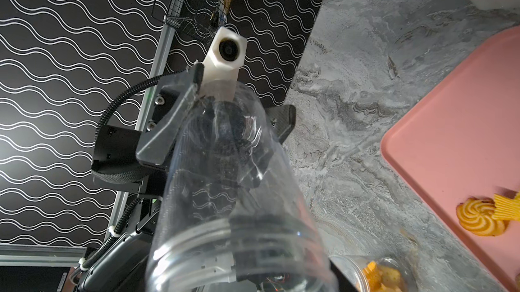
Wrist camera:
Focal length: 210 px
the swirl at x=475, y=212 lateral offset from jaws: 11 inches to the right
the pink tray at x=464, y=147 lateral offset from jaws: 12 inches to the right
end effector advance needed to reach the pink tray at x=464, y=147: 7 inches
